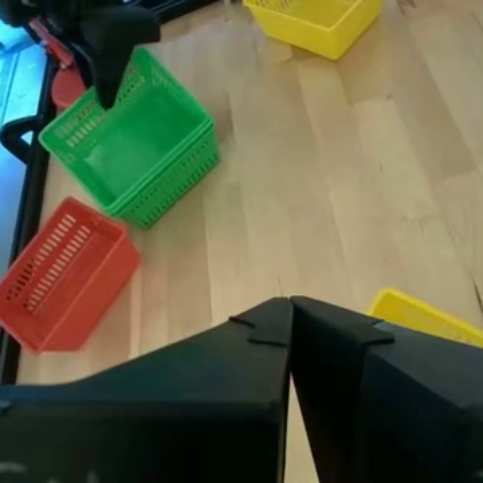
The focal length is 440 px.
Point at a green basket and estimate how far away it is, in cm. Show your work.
Position in the image: (136, 149)
Edges: (89, 90), (184, 192)
Span in the image = sqrt((184 - 89)^2 + (192 - 90)^2) = 139 px
True span: about 16.8 cm
Distance = focal length * true span / span in the image = 440 * 16.8 / 139 = 53.2 cm
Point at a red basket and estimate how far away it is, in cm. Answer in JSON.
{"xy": [55, 293], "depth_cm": 52.1}
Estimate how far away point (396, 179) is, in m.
0.439
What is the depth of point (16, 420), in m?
0.036
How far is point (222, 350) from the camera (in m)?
0.063
